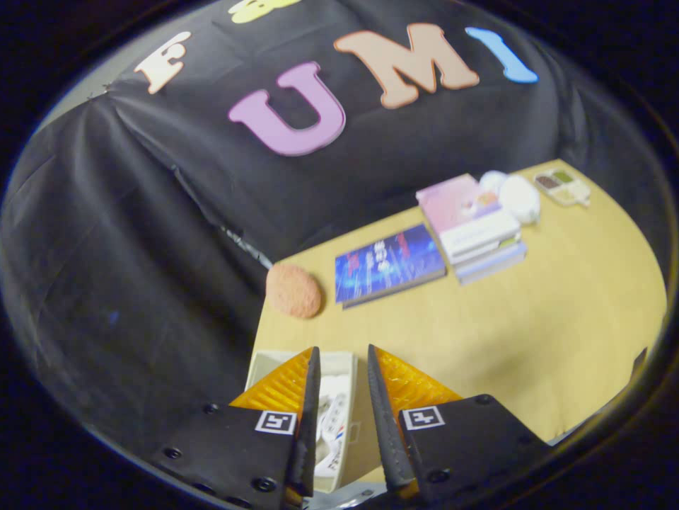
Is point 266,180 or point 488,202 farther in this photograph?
point 266,180

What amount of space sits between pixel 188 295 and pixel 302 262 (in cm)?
40.4

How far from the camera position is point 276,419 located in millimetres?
61

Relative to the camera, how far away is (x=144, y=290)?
489 mm

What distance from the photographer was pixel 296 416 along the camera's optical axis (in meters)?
0.06

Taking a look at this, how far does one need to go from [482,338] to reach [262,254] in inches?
33.34

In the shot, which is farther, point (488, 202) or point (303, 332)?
point (303, 332)

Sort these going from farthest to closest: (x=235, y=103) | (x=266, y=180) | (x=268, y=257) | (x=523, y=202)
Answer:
(x=268, y=257) > (x=266, y=180) > (x=235, y=103) > (x=523, y=202)

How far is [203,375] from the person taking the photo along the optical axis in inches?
20.77

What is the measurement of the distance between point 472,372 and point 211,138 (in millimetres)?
941

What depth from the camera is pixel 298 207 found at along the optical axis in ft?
2.54

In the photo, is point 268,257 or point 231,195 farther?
point 268,257

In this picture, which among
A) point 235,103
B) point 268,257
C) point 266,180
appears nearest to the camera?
point 235,103

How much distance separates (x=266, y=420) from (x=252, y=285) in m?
0.85

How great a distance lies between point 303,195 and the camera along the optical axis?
0.74 m

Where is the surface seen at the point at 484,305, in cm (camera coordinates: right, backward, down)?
(27.8, -37.4, 10.8)

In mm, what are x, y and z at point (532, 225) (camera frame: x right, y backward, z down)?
(474, -420, -90)

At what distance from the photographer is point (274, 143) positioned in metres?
0.60

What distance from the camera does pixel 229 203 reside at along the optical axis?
75.4 centimetres

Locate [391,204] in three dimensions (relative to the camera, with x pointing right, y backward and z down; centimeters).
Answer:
(17.5, -75.7, -19.8)

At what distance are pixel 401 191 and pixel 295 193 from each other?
1.137ft

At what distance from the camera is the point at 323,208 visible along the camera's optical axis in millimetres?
780

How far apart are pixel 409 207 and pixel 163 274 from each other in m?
0.84
